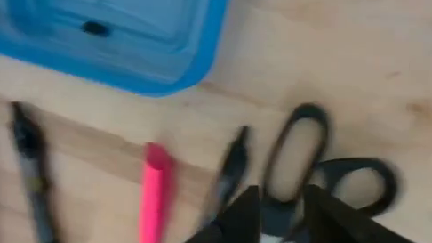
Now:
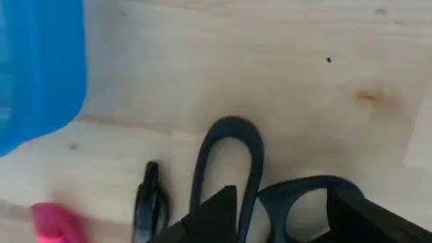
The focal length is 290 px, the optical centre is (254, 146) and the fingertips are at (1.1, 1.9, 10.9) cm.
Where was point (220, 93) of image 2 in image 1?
[307, 84]
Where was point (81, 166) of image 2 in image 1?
[187, 119]
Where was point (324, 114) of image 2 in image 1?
[379, 114]
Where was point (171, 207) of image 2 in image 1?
[247, 165]
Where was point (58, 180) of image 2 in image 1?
[166, 127]
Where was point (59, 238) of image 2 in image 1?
[157, 171]
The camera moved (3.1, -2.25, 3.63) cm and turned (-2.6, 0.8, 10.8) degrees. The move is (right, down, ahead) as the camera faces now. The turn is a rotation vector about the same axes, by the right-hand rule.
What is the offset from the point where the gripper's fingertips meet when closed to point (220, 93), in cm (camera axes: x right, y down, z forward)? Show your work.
Match in image 1: (307, 84)
Lens distortion: small
Without the rotation = (307, 84) rotated by (2.6, -0.8, -10.8) degrees = (290, 62)
Parallax in x = 290 − 220 = 70 px
Pixels from centre = 290 − 254 = 36 px
Depth = (focal length × move right − pixels from centre × move ahead) ÷ parallax = (290 × 3.1 − 36 × 3.63) ÷ 70 = (899 − 130.68) ÷ 70 = 768.32 ÷ 70 = 11.0 cm
Right of the camera = (x − centre x) × depth ÷ focal length = (220 − 254) × 11.0 ÷ 290 = -1.3 cm
Down from the camera = (y − centre y) × depth ÷ focal length = (93 − 146) × 11.0 ÷ 290 = -2.0 cm
Offset = (right, down, depth) − fingertips = (-1.3, -2.0, 11.0) − (1.1, 1.9, 10.9) = (-2.4, -3.9, 0.1) cm
Would the fingertips close on that exact spot? no
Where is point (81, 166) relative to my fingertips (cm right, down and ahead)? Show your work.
Match in image 1: (187, 119)
Lens distortion: small
Without the rotation = (187, 119) rotated by (2.6, -0.8, -10.8) degrees = (177, 119)
Parallax in x = 177 − 81 = 96 px
Pixels from centre = 177 − 254 = -77 px
Depth = (focal length × move right − pixels from centre × move ahead) ÷ parallax = (290 × 3.1 − (-77) × 3.63) ÷ 96 = (899 − (-279.51)) ÷ 96 = 1178.51 ÷ 96 = 12.3 cm
Right of the camera = (x − centre x) × depth ÷ focal length = (81 − 254) × 12.3 ÷ 290 = -7.3 cm
Down from the camera = (y − centre y) × depth ÷ focal length = (166 − 146) × 12.3 ÷ 290 = 0.8 cm
Offset = (right, down, depth) − fingertips = (-7.3, 0.8, 12.3) − (1.1, 1.9, 10.9) = (-8.4, -1.1, 1.4) cm
Would the fingertips close on that exact spot? no
